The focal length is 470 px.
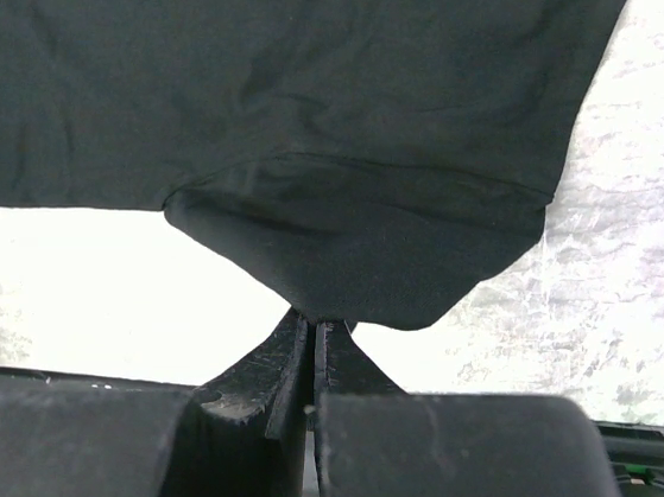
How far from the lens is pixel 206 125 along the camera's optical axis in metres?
0.27

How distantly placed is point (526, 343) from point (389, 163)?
0.13m

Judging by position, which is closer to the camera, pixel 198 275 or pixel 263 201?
pixel 263 201

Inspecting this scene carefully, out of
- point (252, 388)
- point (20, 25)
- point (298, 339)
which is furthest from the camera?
point (20, 25)

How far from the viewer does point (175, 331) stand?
0.32 metres

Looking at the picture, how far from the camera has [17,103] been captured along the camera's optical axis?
300 millimetres

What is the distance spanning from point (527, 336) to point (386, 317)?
84 millimetres

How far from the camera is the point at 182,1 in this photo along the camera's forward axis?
0.859 feet

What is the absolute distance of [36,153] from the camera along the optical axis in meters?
0.31

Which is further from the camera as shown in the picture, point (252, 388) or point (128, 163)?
point (128, 163)

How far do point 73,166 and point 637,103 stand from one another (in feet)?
1.08

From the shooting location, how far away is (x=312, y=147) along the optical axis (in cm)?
26.6

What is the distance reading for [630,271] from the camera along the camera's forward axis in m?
0.25

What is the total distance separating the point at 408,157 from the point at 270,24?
104mm

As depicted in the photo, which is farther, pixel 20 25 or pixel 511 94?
pixel 20 25

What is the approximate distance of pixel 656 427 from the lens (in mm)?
266

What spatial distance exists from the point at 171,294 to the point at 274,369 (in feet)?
0.80

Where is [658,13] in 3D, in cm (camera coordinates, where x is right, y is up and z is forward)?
(15.4, 11.1, 21.9)

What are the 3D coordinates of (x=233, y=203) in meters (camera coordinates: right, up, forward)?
(-0.058, 0.027, 0.278)

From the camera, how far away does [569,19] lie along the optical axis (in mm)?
226

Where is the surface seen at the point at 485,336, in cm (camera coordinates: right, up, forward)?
(9.0, -5.2, 27.4)

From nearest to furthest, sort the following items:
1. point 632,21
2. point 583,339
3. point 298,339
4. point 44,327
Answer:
point 298,339 < point 632,21 < point 583,339 < point 44,327

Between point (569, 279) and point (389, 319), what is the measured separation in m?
0.10
